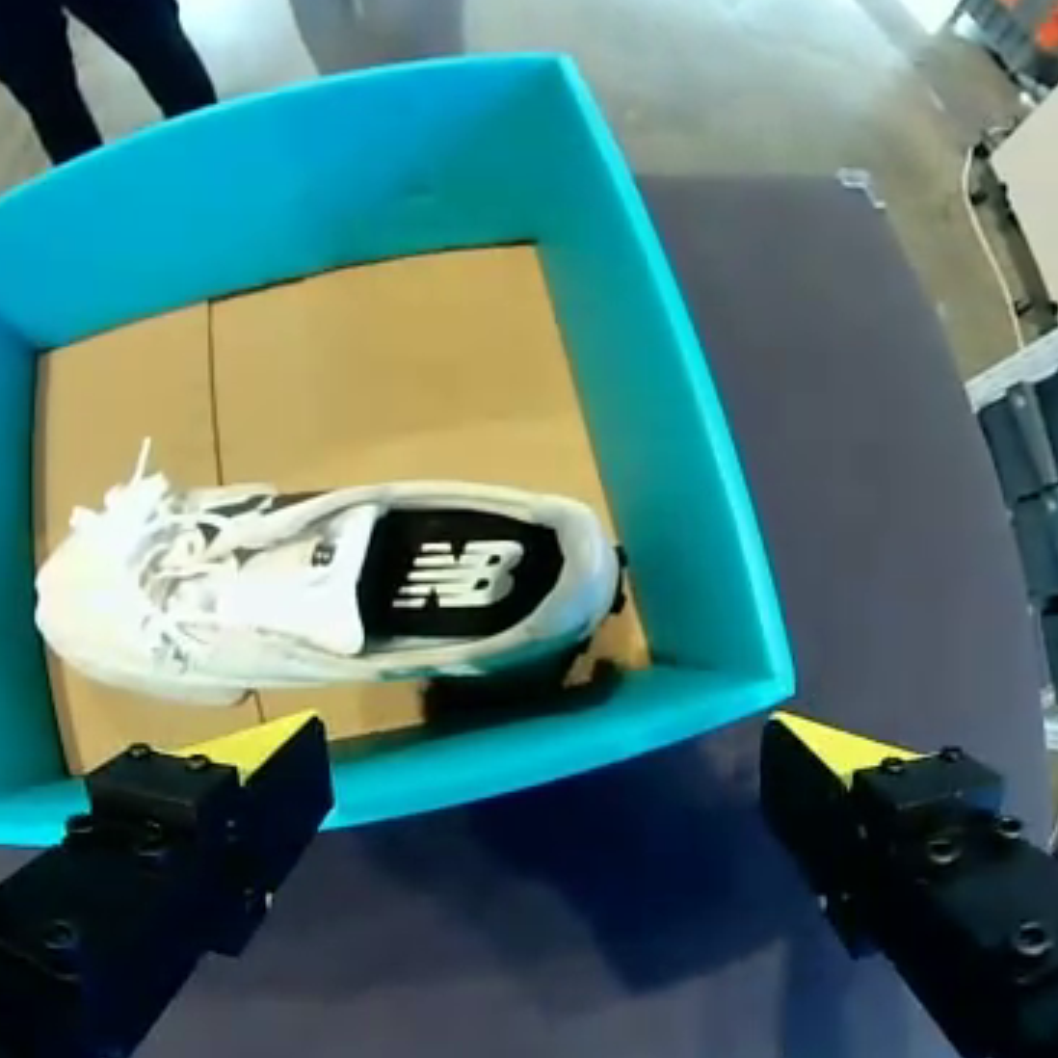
Quick check: is the black insole too wide for fingers that open to 10cm?
no

Which way does the shoe tongue need to move, left or right, to be horizontally centred in the photo?
right

